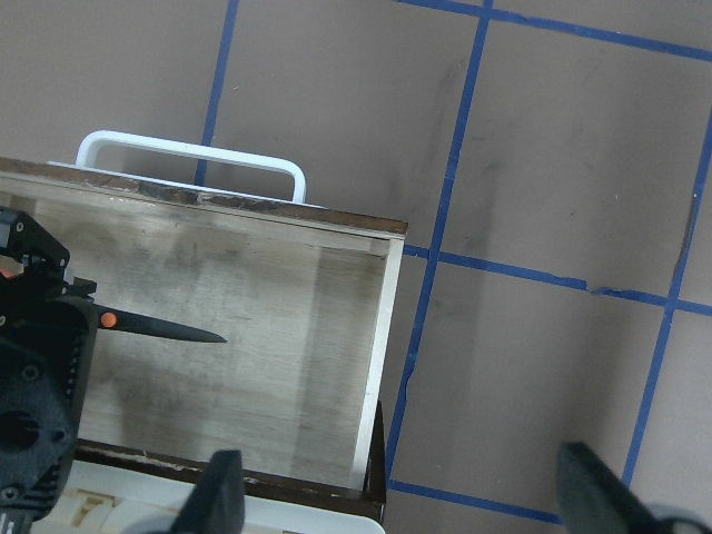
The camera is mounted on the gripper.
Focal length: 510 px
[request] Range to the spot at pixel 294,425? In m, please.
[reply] Somewhere near 0.405 m.
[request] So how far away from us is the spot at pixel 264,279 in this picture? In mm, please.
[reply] 410 mm, roughly.
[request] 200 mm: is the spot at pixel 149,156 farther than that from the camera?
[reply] yes
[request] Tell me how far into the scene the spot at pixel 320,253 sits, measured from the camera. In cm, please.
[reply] It's 40.9 cm away.
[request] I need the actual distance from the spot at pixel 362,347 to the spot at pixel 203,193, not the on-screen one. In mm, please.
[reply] It comes to 167 mm.
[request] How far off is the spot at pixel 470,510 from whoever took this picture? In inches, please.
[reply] The depth is 20.8 in.
